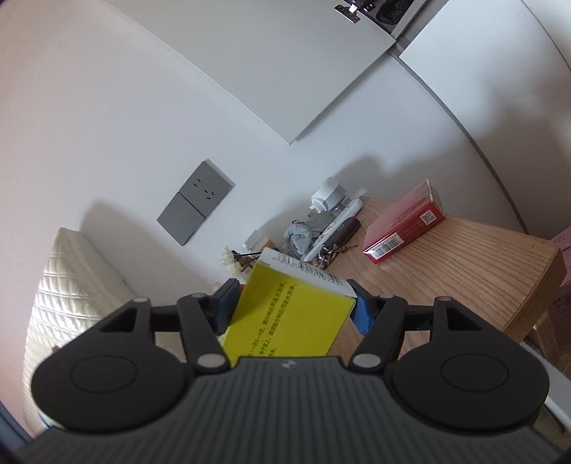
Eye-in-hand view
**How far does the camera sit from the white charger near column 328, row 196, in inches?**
18.9 in.

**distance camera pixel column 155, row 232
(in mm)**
555 mm.

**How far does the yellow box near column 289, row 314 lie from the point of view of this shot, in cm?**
11.0 cm.

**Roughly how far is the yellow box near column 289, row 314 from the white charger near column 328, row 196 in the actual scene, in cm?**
38.6 cm.

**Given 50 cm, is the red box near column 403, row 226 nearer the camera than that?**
Yes.

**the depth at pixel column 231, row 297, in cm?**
11.1 cm.

